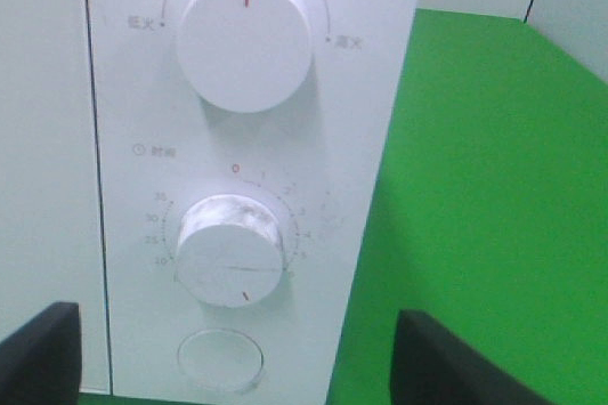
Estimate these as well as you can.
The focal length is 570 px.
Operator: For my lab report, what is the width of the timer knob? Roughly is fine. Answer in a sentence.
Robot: To grasp the timer knob, the gripper must open about 35 mm.
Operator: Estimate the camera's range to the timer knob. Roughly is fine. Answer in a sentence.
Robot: The distance from the camera to the timer knob is 188 mm.
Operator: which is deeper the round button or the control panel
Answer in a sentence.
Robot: In this photo, of the round button and the control panel, the more distant one is the round button.
